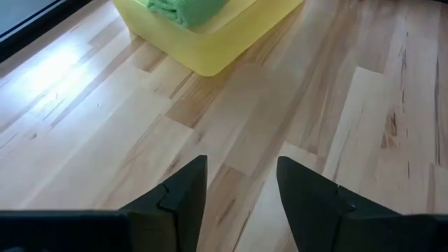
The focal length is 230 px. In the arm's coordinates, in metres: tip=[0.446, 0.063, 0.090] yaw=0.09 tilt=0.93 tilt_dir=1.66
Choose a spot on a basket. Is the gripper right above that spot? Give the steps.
Basket: at (211, 49)
Spot straight below the gripper: (239, 216)
Offset right in the image ≈ -0.025 m
Offset up in the image ≈ 0.154 m
Image right, in the arm's axes = (cos(yaw), sin(yaw)) = (cos(0.09), sin(0.09)) = (0.996, 0.090)
Image up, in the arm's axes = (-sin(yaw), cos(yaw)) = (-0.090, 0.996)
Move = offset right · image right + offset up · image up = -0.025 · (0.996, 0.090) + 0.154 · (-0.090, 0.996) = (-0.039, 0.151) m
New position = tip + move = (0.446, 0.063) + (-0.039, 0.151) = (0.407, 0.214) m
Distance to move = √((-0.039)² + 0.151²) = 0.156 m
Lined up (within 0.02 m)? 0.156 ≥ 0.02, so no
